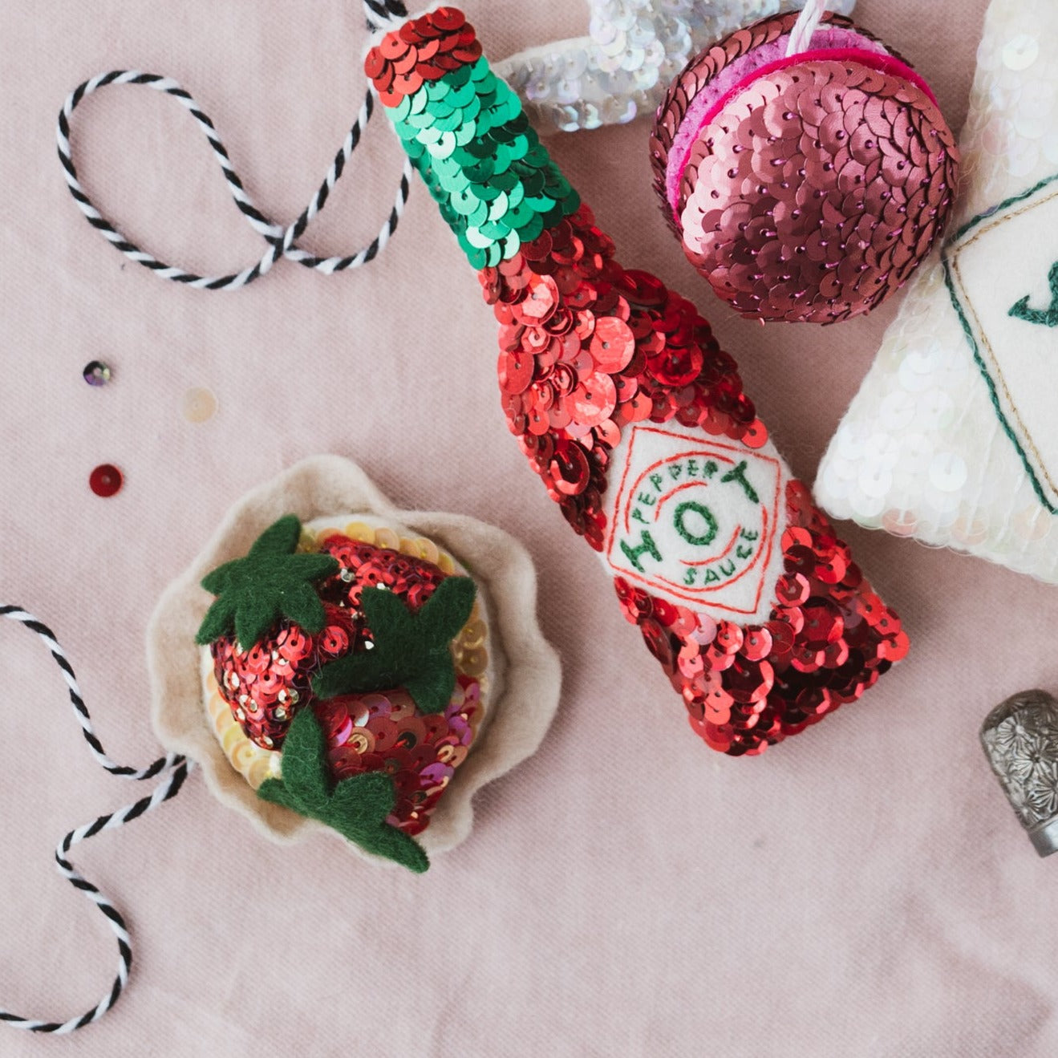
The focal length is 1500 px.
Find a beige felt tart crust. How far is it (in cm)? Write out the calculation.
Pixel: (344, 504)
Opposite edges: (150, 624), (557, 659)
Span in pixels = sqrt((557 - 150)**2 + (659 - 624)**2) = 409 px
Real span ~ 6.4 cm
Distance = focal length * real span / span in pixels = 1500 * 6.4 / 409 = 23.5 cm
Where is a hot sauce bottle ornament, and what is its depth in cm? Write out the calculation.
Pixel: (640, 420)
Opposite edges: (397, 29), (820, 716)
Span in pixels = sqrt((820 - 397)**2 + (716 - 29)**2) = 807 px
Real span ~ 11.3 cm
Distance = focal length * real span / span in pixels = 1500 * 11.3 / 807 = 21.0 cm
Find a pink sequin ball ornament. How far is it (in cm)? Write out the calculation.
Pixel: (803, 169)
Opposite edges: (697, 55), (905, 279)
Span in pixels = sqrt((905 - 697)**2 + (279 - 55)**2) = 306 px
Real span ~ 3.9 cm
Distance = focal length * real span / span in pixels = 1500 * 3.9 / 306 = 19.1 cm
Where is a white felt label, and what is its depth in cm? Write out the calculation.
Pixel: (696, 520)
Opposite edges: (626, 431), (768, 613)
Span in pixels = sqrt((768 - 626)**2 + (613 - 431)**2) = 231 px
Real span ~ 3.2 cm
Distance = focal length * real span / span in pixels = 1500 * 3.2 / 231 = 20.8 cm
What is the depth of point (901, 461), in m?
0.20
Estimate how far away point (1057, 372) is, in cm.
19.9
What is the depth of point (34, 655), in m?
0.25
